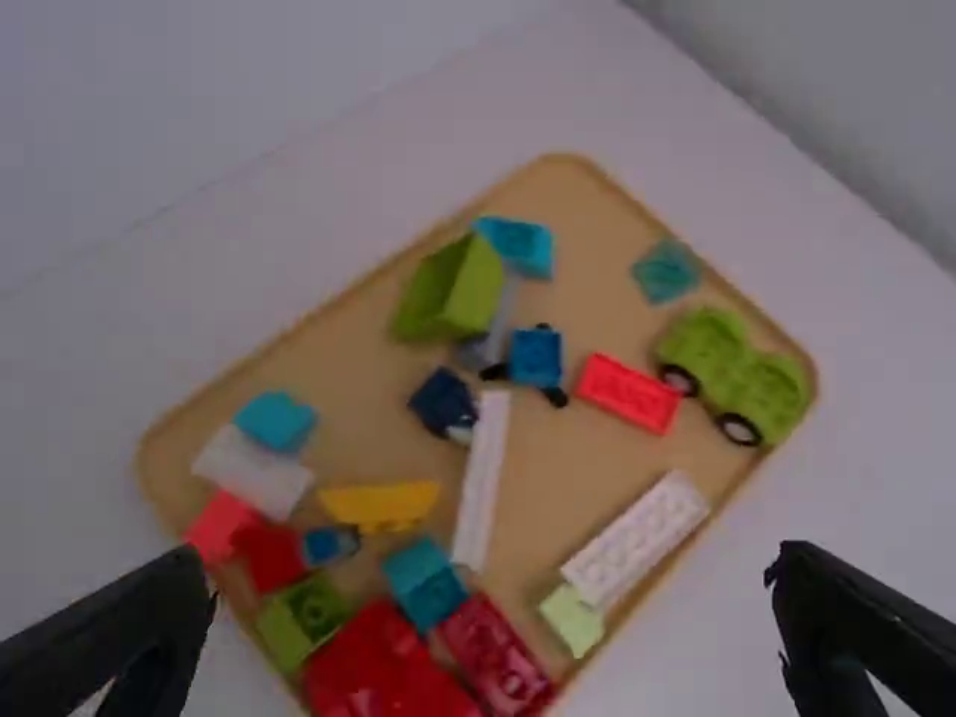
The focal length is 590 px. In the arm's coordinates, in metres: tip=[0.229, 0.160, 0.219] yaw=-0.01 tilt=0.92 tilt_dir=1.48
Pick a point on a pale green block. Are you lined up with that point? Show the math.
Pale green block: pixel (571, 619)
Going straight down, the gripper lands at: (446, 629)
Error right in the picture ≈ 0.064 m
Error up in the picture ≈ 0.006 m
Picture right, in the arm's axes = (cos(yaw), sin(yaw)) = (cos(-0.01), sin(-0.01)) = (1.000, -0.010)
Picture up, in the arm's axes = (-sin(yaw), cos(yaw)) = (0.010, 1.000)
Move = error right × picture right + error up × picture up = 0.064 × (1.000, -0.010) + 0.006 × (0.010, 1.000) = (0.064, 0.005) m
Goal = tip + move = (0.229, 0.160) + (0.064, 0.005) = (0.293, 0.165) m
Length of the move = √(0.064² + 0.005²) = 0.064 m
Lined up (within 0.02 m)? 0.064 ≥ 0.02, so no
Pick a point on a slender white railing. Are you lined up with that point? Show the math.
Slender white railing: pixel (481, 478)
Going straight down, the gripper lands at: (446, 629)
Error right in the picture ≈ 0.016 m
Error up in the picture ≈ 0.074 m
Picture right, in the arm's axes = (cos(yaw), sin(yaw)) = (cos(-0.01), sin(-0.01)) = (1.000, -0.010)
Picture up, in the arm's axes = (-sin(yaw), cos(yaw)) = (0.010, 1.000)
Move = error right × picture right + error up × picture up = 0.016 × (1.000, -0.010) + 0.074 × (0.010, 1.000) = (0.017, 0.074) m
Goal = tip + move = (0.229, 0.160) + (0.017, 0.074) = (0.246, 0.234) m
Length of the move = √(0.017² + 0.074²) = 0.076 m
Lined up (within 0.02 m)? 0.076 ≥ 0.02, so no
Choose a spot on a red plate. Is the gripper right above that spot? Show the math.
Red plate: pixel (628, 395)
Going straight down, the gripper lands at: (446, 629)
Error right in the picture ≈ 0.114 m
Error up in the picture ≈ 0.140 m
Picture right, in the arm's axes = (cos(yaw), sin(yaw)) = (cos(-0.01), sin(-0.01)) = (1.000, -0.010)
Picture up, in the arm's axes = (-sin(yaw), cos(yaw)) = (0.010, 1.000)
Move = error right × picture right + error up × picture up = 0.114 × (1.000, -0.010) + 0.140 × (0.010, 1.000) = (0.115, 0.139) m
Goal = tip + move = (0.229, 0.160) + (0.115, 0.139) = (0.344, 0.299) m
Length of the move = √(0.115² + 0.139²) = 0.180 m
Lined up (within 0.02 m)? 0.180 ≥ 0.02, so no
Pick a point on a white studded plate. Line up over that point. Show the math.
White studded plate: pixel (640, 541)
Going straight down, the gripper lands at: (446, 629)
Error right in the picture ≈ 0.112 m
Error up in the picture ≈ 0.048 m
Picture right, in the arm's axes = (cos(yaw), sin(yaw)) = (cos(-0.01), sin(-0.01)) = (1.000, -0.010)
Picture up, in the arm's axes = (-sin(yaw), cos(yaw)) = (0.010, 1.000)
Move = error right × picture right + error up × picture up = 0.112 × (1.000, -0.010) + 0.048 × (0.010, 1.000) = (0.112, 0.047) m
Goal = tip + move = (0.229, 0.160) + (0.112, 0.047) = (0.341, 0.207) m
Length of the move = √(0.112² + 0.047²) = 0.121 m
Lined up before the move (within 0.02 m)? 0.121 ≥ 0.02, so no
